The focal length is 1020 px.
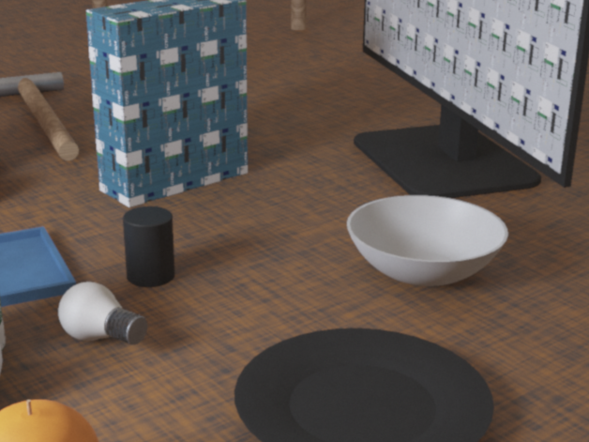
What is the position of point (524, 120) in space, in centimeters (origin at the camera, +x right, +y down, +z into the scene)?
(24.0, -10.5, 106.5)

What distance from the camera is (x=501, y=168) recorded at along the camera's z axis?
4.031 feet

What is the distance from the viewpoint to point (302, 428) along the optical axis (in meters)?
0.752

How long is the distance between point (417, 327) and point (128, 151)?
0.396 metres

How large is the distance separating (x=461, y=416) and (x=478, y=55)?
0.515 meters

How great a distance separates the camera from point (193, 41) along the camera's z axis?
1.117 m

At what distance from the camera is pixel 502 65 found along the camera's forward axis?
1.096 metres

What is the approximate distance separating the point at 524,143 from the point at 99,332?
0.494 meters

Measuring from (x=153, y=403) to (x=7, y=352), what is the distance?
5.94 inches

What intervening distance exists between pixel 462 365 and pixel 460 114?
46.0 centimetres

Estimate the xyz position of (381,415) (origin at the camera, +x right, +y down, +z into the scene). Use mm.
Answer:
(66, 147, 769)

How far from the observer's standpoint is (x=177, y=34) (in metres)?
1.100

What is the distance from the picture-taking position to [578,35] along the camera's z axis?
3.134 feet

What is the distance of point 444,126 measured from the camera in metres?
1.270

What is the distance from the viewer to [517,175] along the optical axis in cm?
120.7

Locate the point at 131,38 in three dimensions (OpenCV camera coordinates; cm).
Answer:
(-17.0, -19.0, 106.5)

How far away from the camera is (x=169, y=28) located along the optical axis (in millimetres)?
1091

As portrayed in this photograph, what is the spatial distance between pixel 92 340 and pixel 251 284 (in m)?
0.175
